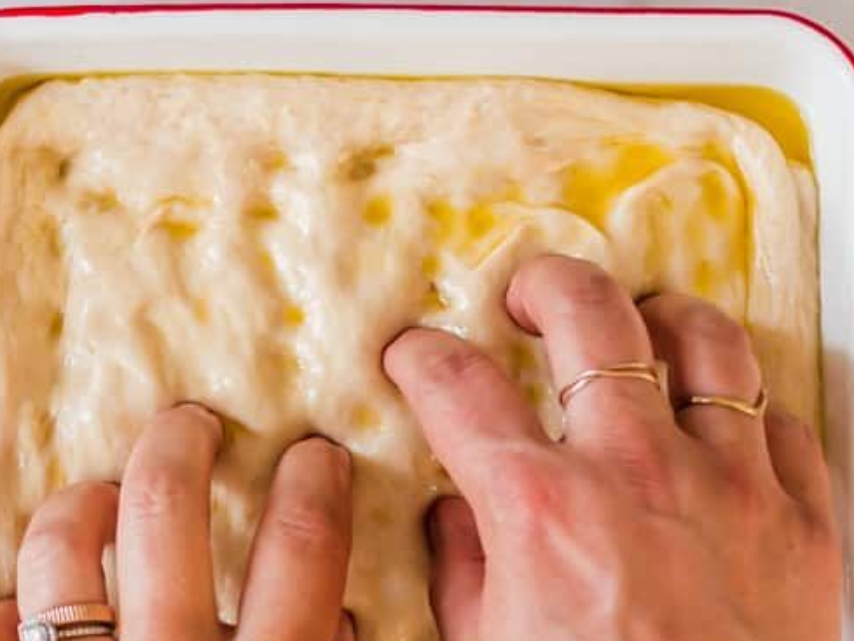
the gold ring at 619,374 length ... 0.9 inches.
the risen dough at 283,355 distance to camera ... 23.5 inches.
